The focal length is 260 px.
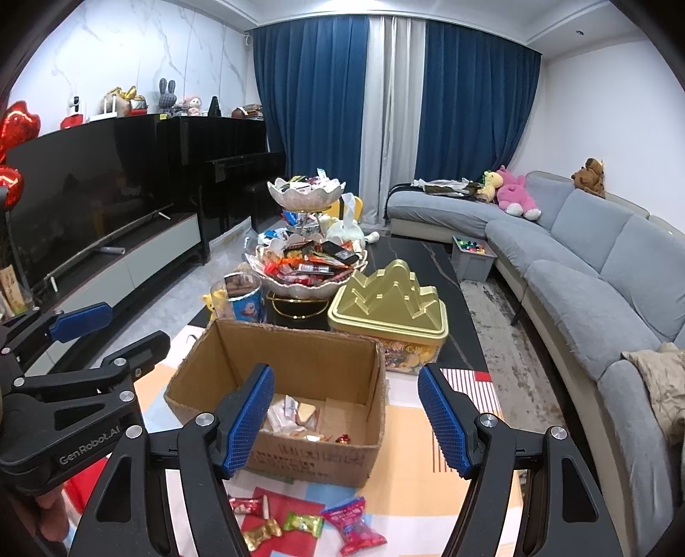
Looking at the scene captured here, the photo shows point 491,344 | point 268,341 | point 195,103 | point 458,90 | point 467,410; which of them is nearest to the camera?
point 467,410

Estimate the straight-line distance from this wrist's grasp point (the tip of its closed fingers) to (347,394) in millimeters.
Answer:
280

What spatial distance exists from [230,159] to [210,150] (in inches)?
13.36

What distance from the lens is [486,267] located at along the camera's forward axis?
1557 mm

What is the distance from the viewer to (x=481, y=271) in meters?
1.583

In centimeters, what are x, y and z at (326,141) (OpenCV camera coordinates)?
(-19.9, -150.6, 227.0)

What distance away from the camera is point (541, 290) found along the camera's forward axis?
0.902 metres

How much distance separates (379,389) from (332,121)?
258.7 centimetres

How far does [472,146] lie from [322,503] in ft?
9.293

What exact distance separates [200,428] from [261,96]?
3068 mm

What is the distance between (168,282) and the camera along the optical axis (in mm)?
1488

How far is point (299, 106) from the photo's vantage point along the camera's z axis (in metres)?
2.100

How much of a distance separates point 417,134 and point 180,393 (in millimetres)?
2697

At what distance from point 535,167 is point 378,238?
2436 millimetres

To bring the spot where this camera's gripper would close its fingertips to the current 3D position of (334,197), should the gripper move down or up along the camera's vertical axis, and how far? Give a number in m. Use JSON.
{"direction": "up", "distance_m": 0.269}

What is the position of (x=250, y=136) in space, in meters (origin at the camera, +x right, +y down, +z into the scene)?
(-0.945, -1.555, 2.137)

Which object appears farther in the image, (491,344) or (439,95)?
(439,95)

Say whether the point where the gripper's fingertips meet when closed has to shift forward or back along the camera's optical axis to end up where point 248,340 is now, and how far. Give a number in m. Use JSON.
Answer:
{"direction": "forward", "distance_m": 0.215}

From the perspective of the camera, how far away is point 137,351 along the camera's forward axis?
10.6cm

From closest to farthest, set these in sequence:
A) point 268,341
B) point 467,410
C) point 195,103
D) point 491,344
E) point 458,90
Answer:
point 467,410 < point 268,341 < point 491,344 < point 195,103 < point 458,90

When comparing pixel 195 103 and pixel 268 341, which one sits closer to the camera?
pixel 268 341

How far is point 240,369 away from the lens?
382 millimetres

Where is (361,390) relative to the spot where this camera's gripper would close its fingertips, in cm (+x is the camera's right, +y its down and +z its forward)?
(2.1, 10.5, 24.4)

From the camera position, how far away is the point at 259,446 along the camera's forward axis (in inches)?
8.91

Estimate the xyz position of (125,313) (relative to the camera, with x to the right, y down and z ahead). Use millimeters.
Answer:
(-1266, 107, 1121)

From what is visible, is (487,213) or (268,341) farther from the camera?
(487,213)

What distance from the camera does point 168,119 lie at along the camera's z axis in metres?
1.182
